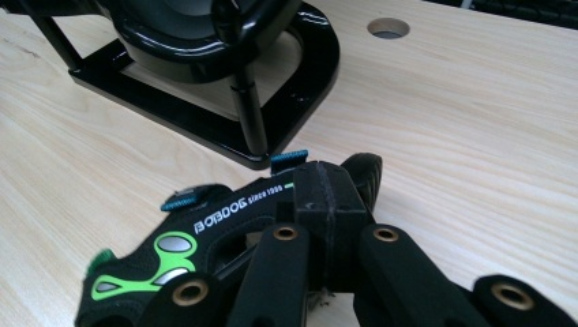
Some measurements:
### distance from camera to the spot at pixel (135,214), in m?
Measured from the camera, the spot at pixel (135,214) is 0.225 m away.

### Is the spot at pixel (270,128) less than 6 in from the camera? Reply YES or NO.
NO

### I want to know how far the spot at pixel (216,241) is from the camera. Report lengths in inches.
In camera coordinates, the spot at pixel (216,241) has a depth of 4.1 in.

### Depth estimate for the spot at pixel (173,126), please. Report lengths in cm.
From the viewpoint of this photo, the spot at pixel (173,126) is 26.6 cm away.

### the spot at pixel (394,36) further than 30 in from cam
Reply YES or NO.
NO

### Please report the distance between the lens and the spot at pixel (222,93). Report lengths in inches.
The z-distance from the camera to the spot at pixel (222,93) is 11.7 in.

